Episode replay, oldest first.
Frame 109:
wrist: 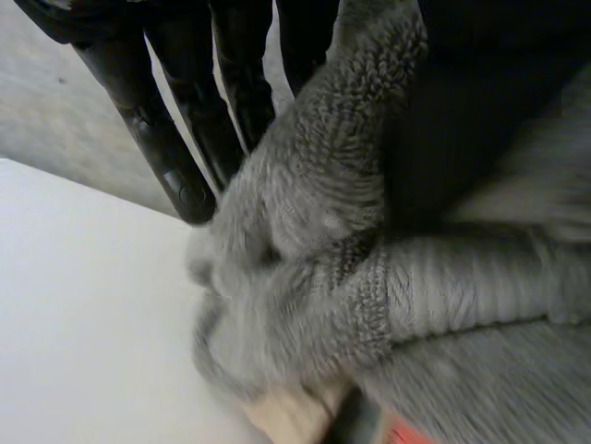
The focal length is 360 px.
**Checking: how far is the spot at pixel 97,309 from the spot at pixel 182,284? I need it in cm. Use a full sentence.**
A straight line from the spot at pixel 97,309 to the spot at pixel 182,284 would be 9.3cm long.

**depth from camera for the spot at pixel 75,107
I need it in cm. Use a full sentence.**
The spot at pixel 75,107 sits 46.4cm from the camera.

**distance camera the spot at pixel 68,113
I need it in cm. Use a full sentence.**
The distance between the camera and the spot at pixel 68,113 comes out to 46.6cm.

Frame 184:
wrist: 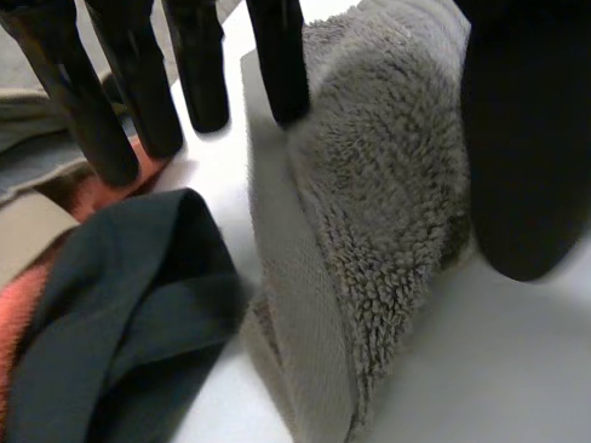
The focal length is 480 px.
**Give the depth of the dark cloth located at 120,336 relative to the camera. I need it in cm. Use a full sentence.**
Seen from the camera, the dark cloth located at 120,336 lies at a depth of 15.9cm.

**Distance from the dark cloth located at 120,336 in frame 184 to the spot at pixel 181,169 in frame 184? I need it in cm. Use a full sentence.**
The distance separating the spot at pixel 181,169 in frame 184 and the dark cloth located at 120,336 in frame 184 is roughly 18.7cm.

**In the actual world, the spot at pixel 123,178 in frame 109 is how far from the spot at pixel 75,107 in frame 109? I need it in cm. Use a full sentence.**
As the crow flies, the spot at pixel 123,178 in frame 109 to the spot at pixel 75,107 in frame 109 is 10.6cm.

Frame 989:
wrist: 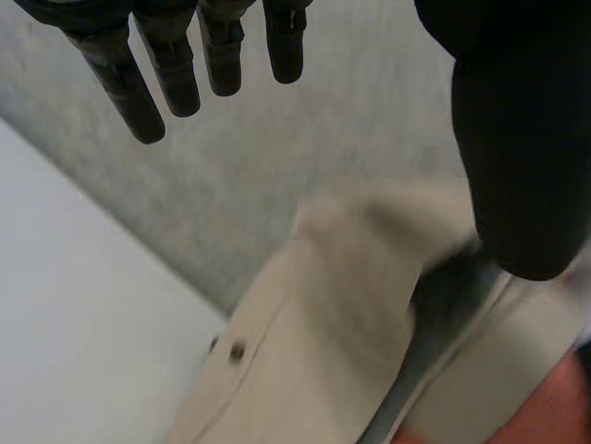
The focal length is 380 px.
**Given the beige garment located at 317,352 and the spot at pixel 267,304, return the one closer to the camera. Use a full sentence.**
Looking at the beige garment located at 317,352 and the spot at pixel 267,304, the camera sits closer to the beige garment located at 317,352.

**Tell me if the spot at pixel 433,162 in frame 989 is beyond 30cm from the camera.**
Yes

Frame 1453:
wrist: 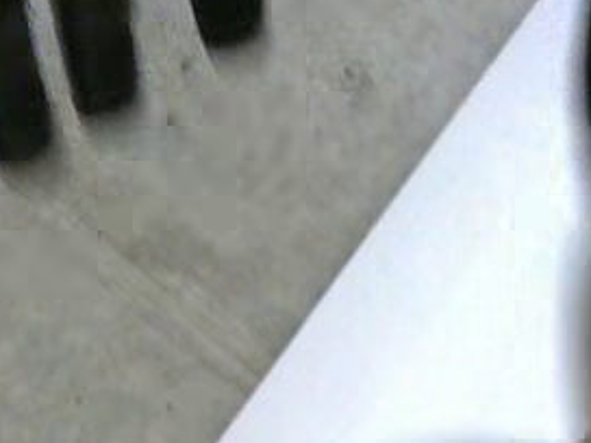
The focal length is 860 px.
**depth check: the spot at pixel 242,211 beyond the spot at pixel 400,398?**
Yes

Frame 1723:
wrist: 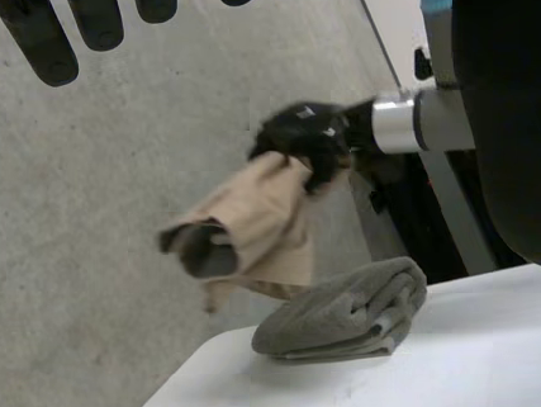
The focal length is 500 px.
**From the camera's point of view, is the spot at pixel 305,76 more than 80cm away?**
Yes

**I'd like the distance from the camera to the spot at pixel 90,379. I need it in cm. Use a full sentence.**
The distance between the lens and the spot at pixel 90,379 is 74.2cm.

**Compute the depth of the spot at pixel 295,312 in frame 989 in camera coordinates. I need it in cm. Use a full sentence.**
The spot at pixel 295,312 in frame 989 is at a depth of 25.7cm.

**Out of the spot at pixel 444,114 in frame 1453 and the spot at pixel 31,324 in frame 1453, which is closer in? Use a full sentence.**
Between the spot at pixel 444,114 in frame 1453 and the spot at pixel 31,324 in frame 1453, the one that comes first in depth is the spot at pixel 31,324 in frame 1453.

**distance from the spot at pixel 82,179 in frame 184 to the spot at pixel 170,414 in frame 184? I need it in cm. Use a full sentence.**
The actual distance between the spot at pixel 82,179 in frame 184 and the spot at pixel 170,414 in frame 184 is close to 15.1cm.

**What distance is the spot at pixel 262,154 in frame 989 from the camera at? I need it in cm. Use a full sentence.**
The spot at pixel 262,154 in frame 989 lies at roughly 50.7cm from the camera.

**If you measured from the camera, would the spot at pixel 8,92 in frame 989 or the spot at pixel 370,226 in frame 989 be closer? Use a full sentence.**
The spot at pixel 8,92 in frame 989 and the spot at pixel 370,226 in frame 989 differ in depth, and the closer of them is the spot at pixel 370,226 in frame 989.

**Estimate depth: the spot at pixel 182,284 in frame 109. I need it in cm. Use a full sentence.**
The camera is separated from the spot at pixel 182,284 in frame 109 by 43.0cm.

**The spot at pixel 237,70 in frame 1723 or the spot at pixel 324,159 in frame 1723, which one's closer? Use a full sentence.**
Comparing the spot at pixel 324,159 in frame 1723 with the spot at pixel 237,70 in frame 1723, the nearer to the camera is the spot at pixel 324,159 in frame 1723.

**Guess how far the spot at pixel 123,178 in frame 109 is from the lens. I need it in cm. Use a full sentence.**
Seen from the camera, the spot at pixel 123,178 in frame 109 lies at a depth of 48.7cm.

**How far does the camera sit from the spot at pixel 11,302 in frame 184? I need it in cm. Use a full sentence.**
The spot at pixel 11,302 in frame 184 has a depth from the camera of 19.0cm.

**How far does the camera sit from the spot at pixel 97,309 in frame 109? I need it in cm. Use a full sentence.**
The spot at pixel 97,309 in frame 109 lies at roughly 39.5cm from the camera.

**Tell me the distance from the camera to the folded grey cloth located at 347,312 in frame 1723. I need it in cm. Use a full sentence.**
From where the picture was taken, the folded grey cloth located at 347,312 in frame 1723 is about 61.0cm away.

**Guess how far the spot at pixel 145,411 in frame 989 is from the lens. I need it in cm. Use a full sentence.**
From where the picture was taken, the spot at pixel 145,411 in frame 989 is about 42.3cm away.

